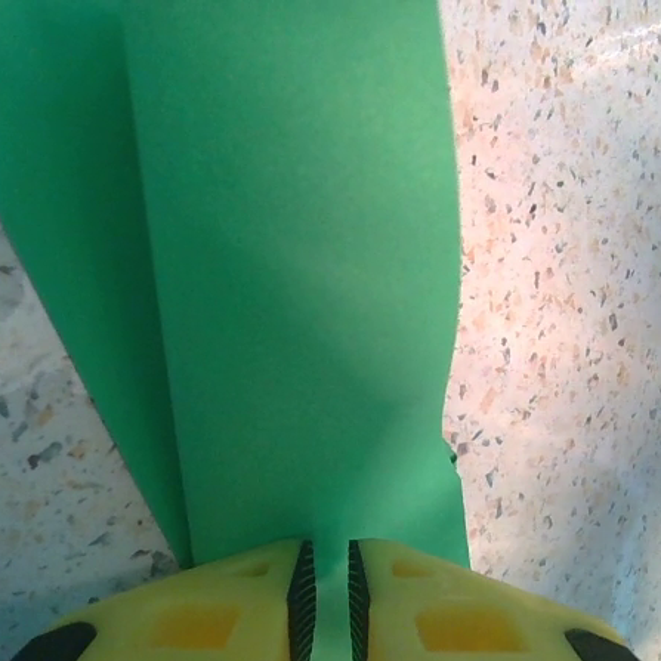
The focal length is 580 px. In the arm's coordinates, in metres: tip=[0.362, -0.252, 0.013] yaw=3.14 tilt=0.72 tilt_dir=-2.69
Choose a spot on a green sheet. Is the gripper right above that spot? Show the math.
Green sheet: at (293, 184)
Where the gripper would land: (318, 558)
Offset right in the image ~ -0.005 m
Offset up in the image ~ 0.059 m
Image right, in the arm's axes = (cos(yaw), sin(yaw)) = (cos(3.14), sin(3.14)) = (-1.000, 0.002)
Image up, in the arm's axes = (-sin(yaw), cos(yaw)) = (-0.002, -1.000)
Move = offset right * image right + offset up * image up = -0.005 * (-1.000, 0.002) + 0.059 * (-0.002, -1.000) = (0.005, -0.059) m
New position = tip + move = (0.362, -0.252) + (0.005, -0.059) = (0.367, -0.311) m
Length of the move = sqrt(0.005**2 + (-0.059)**2) = 0.059 m
Lined up (within 0.02 m)? 0.059 >= 0.02, so no
